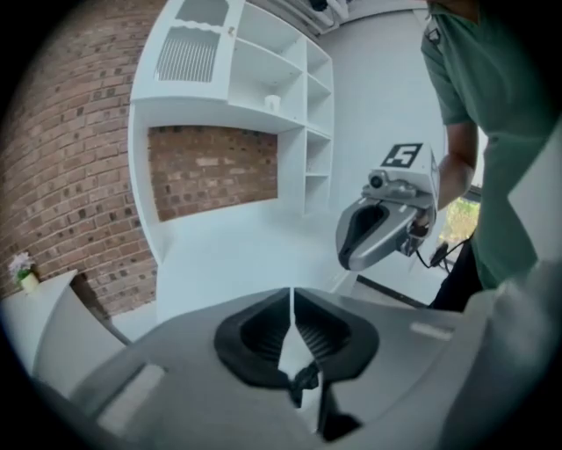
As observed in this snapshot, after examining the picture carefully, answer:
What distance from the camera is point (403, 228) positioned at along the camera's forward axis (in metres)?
0.106

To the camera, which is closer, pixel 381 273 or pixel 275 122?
pixel 275 122

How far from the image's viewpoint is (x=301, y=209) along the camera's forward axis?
0.783 meters

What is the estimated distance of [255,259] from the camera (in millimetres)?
451

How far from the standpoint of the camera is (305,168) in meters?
0.685

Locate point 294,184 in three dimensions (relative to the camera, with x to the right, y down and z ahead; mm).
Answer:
(54, -239, 763)

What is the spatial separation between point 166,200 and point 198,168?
0.777ft

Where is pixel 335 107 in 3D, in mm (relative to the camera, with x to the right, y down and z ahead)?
(460, -1069, 937)

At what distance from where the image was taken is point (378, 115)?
2.406 ft

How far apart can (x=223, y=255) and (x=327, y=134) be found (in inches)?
35.86

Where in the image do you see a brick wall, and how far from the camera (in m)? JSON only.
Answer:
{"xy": [211, 180], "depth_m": 0.663}

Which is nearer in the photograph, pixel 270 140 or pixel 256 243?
pixel 256 243

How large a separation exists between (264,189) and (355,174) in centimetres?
78.1

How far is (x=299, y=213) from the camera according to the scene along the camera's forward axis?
2.634 feet

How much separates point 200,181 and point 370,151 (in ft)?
4.005

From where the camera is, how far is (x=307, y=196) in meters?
1.052

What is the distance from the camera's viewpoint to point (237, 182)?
2.547ft

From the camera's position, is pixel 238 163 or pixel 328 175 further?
pixel 328 175
